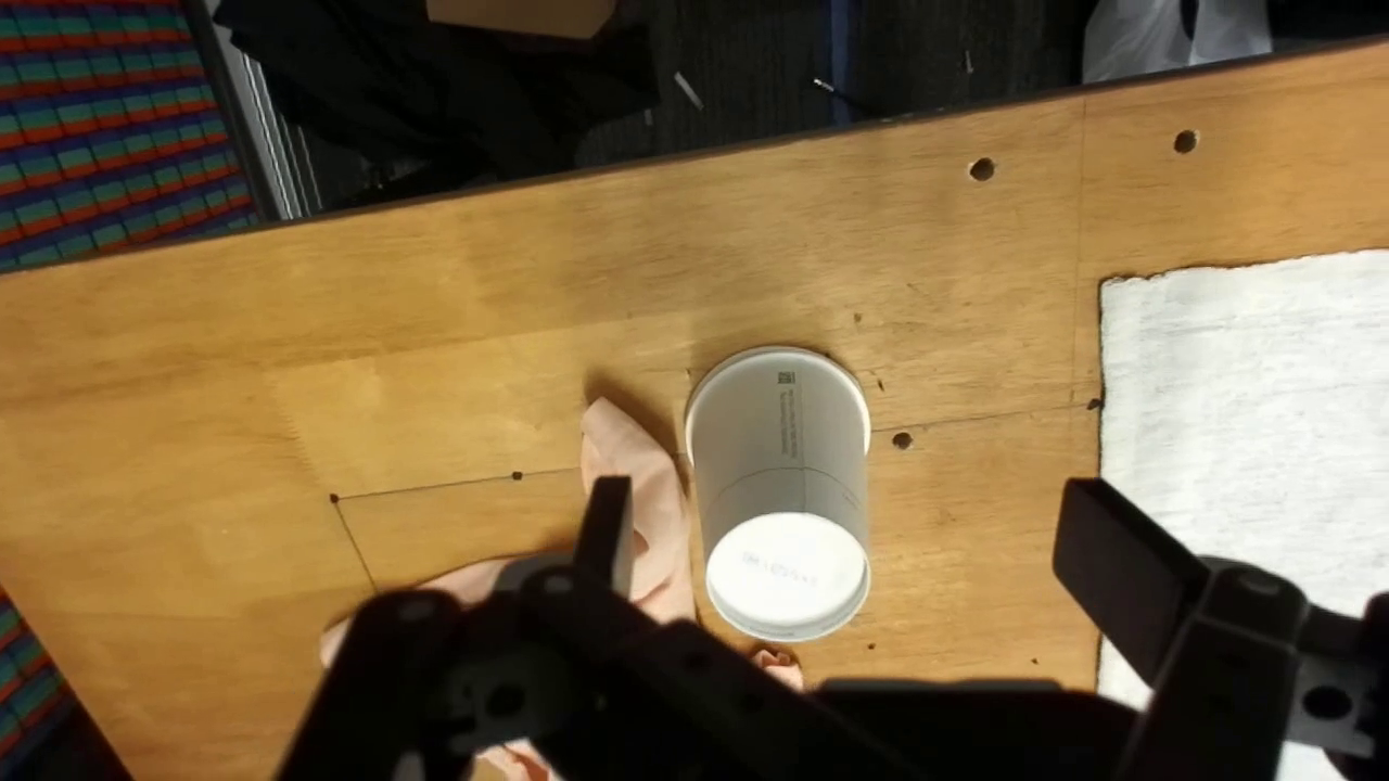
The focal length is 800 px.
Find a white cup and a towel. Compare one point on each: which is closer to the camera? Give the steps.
White cup: at (778, 426), depth ≈ 32.2 cm
Towel: at (1241, 348), depth ≈ 36.4 cm
Depths: 32.2 < 36.4
Answer: white cup
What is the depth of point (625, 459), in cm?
37.0
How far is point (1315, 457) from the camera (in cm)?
38.6
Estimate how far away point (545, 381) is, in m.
0.392
